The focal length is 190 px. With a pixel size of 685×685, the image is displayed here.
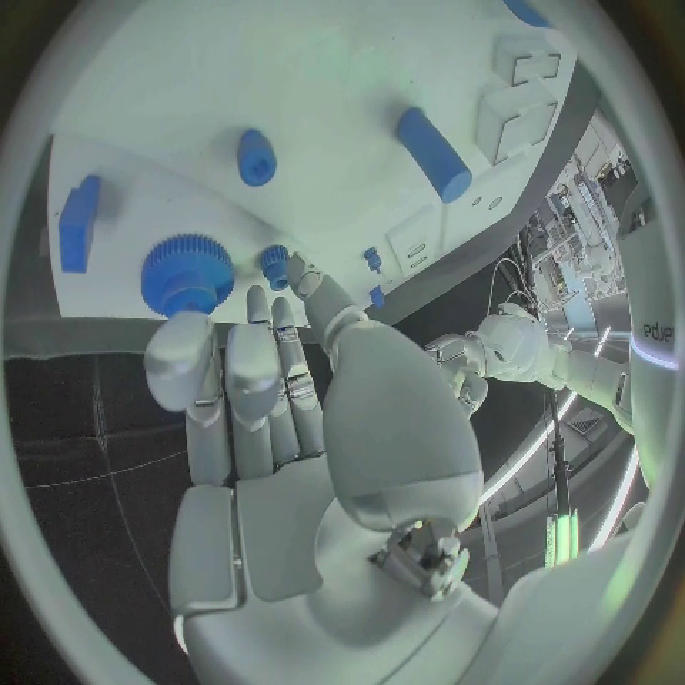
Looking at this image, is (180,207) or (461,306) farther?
(461,306)

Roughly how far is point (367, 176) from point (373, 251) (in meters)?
0.085

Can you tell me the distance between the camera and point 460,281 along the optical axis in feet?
1.948

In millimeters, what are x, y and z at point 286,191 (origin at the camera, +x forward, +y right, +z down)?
(90, -27, -65)

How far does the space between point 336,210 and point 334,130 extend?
0.050 metres

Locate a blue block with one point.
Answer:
(79,220)

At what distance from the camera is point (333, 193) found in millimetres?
105

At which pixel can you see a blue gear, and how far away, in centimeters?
[186,273], 8.3 centimeters

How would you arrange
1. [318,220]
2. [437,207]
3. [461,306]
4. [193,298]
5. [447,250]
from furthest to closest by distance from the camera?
[461,306] > [447,250] > [437,207] > [318,220] > [193,298]

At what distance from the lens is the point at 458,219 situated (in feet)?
0.614

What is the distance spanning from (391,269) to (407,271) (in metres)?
0.045

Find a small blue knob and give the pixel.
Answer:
[273,260]

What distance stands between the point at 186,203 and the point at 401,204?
14.9 cm

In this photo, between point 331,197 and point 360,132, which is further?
point 331,197

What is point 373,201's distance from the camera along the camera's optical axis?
12.5 centimetres

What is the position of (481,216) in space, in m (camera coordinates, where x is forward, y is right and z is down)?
(0.198, 0.199, -0.138)

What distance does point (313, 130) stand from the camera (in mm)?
66

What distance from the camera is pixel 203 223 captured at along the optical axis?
0.260ft

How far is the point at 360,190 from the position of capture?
11.1 cm

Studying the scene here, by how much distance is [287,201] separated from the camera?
97 millimetres
